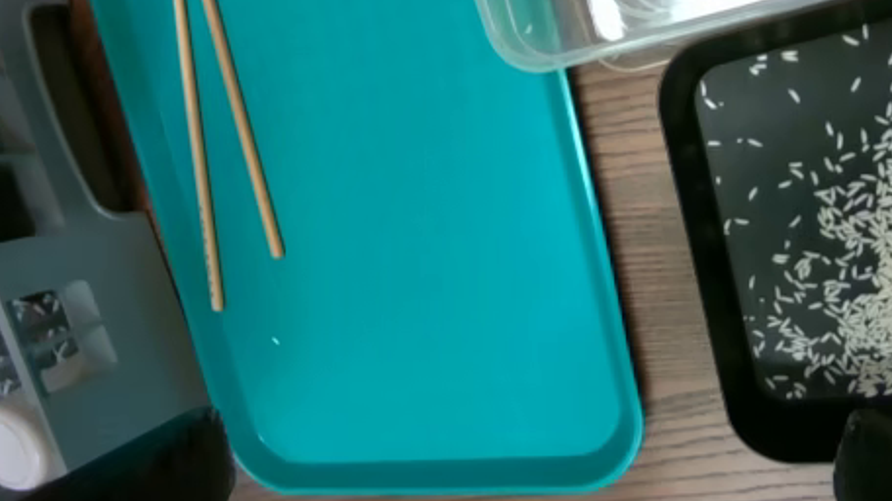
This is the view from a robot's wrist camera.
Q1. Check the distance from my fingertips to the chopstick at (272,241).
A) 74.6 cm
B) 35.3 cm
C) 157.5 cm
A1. B

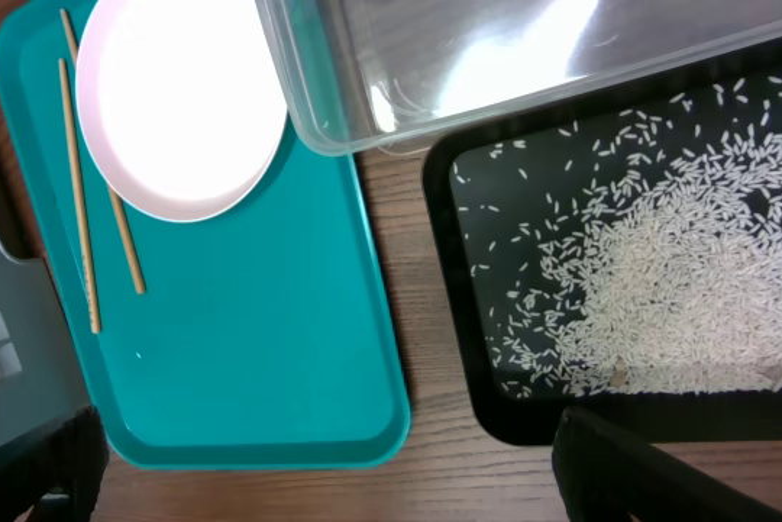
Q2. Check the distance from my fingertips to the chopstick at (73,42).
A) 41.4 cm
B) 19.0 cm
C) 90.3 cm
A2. A

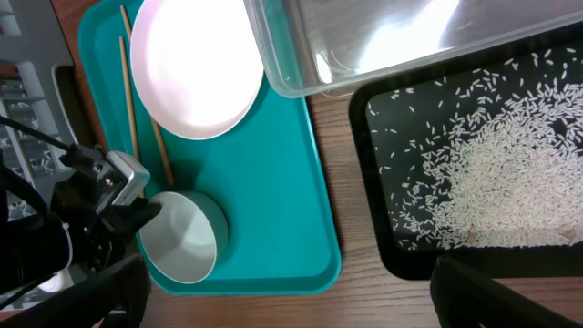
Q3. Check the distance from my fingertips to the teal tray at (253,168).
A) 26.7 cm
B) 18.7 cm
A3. A

